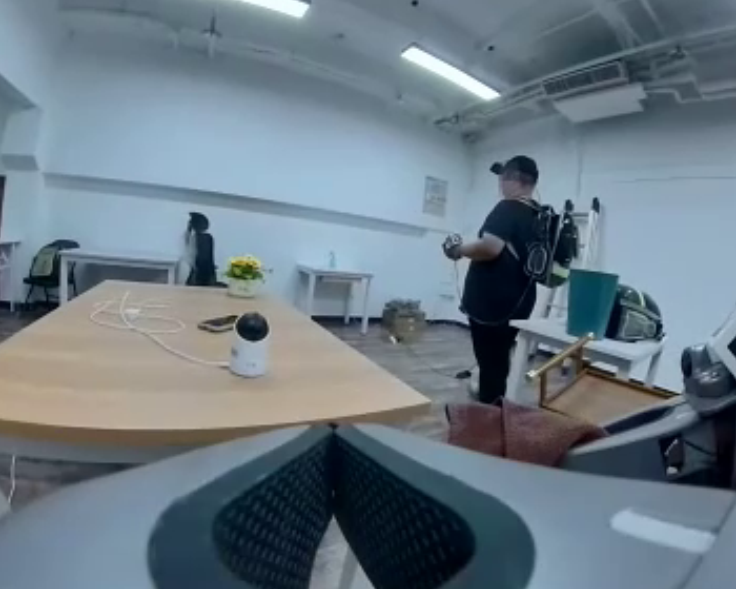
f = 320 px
The depth at point (617,205) is three hundred three centimetres.
Point (177,411) appears at a camera distance of thirty-nine centimetres.
Measured in 3D, the distance from point (148,211) to point (70,104) is one hundred forty-five centimetres.
